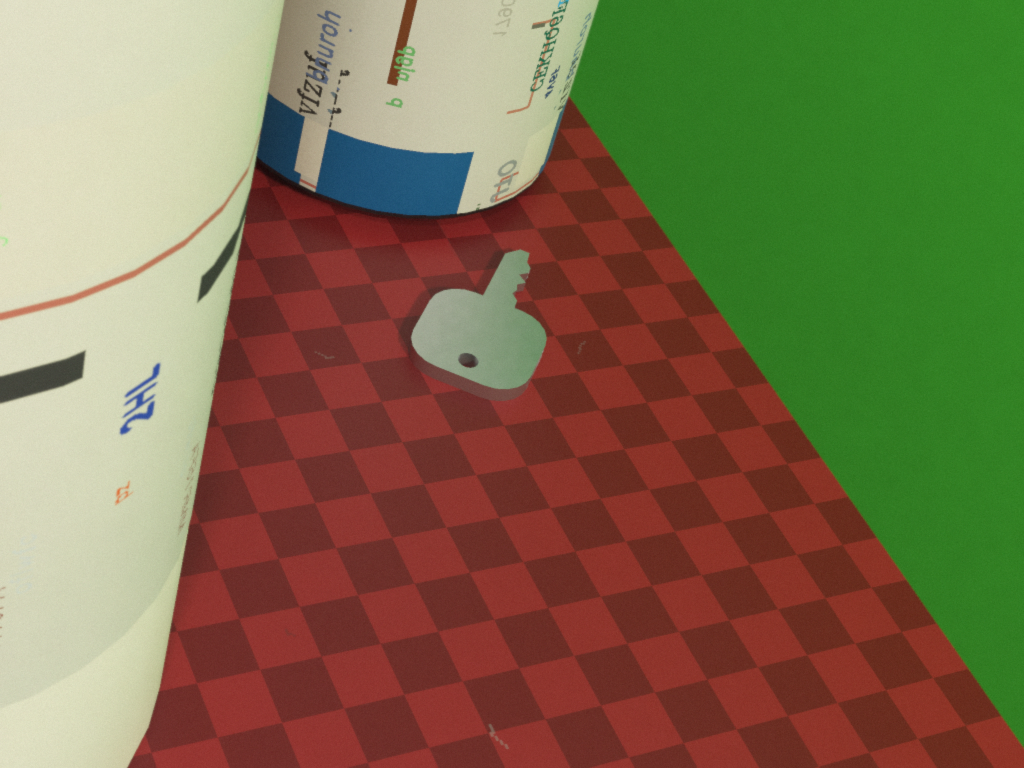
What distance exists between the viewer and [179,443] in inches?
8.94

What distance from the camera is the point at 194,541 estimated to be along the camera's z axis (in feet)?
1.016

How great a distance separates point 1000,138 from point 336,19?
9.33 inches

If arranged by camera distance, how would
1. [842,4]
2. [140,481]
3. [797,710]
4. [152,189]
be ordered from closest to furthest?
[152,189], [140,481], [797,710], [842,4]

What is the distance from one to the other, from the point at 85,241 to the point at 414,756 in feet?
0.431

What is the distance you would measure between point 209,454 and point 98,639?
90 millimetres

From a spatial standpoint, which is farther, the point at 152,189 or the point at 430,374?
the point at 430,374

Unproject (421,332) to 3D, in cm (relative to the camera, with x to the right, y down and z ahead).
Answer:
(-1.7, -1.0, 35.5)

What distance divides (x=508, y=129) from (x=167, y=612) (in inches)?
5.72

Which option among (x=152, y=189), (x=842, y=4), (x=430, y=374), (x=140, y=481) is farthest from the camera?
(x=842, y=4)

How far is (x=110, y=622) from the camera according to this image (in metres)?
0.237

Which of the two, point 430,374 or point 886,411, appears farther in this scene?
point 886,411

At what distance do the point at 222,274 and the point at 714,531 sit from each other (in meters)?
0.149

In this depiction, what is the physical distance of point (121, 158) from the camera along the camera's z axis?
7.05 inches

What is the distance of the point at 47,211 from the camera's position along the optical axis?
0.581 ft

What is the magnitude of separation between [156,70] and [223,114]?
0.017 metres

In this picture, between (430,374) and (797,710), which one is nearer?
(797,710)

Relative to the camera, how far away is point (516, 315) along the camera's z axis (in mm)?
365

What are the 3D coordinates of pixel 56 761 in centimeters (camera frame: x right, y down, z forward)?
(-6.1, 5.1, 24.9)

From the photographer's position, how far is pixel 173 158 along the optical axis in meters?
0.186

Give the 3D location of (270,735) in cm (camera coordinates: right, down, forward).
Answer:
(-3.7, 5.4, 28.6)

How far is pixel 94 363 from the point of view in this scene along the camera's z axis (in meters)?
0.197

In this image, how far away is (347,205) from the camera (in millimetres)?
375
